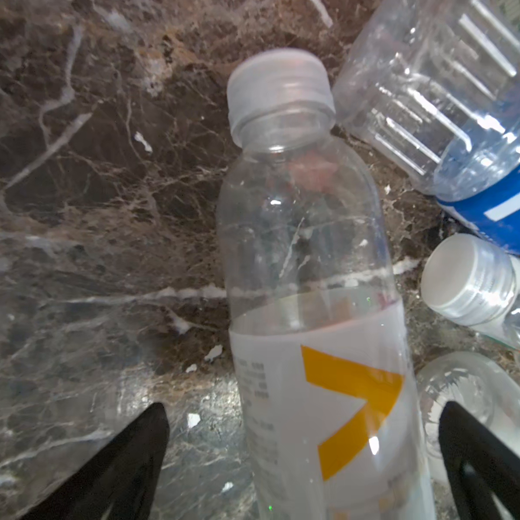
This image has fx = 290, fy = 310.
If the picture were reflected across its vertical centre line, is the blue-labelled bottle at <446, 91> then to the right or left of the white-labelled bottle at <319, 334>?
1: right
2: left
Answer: 2
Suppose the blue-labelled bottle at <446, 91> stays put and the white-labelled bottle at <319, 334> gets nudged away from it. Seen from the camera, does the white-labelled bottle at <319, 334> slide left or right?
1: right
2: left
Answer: 2
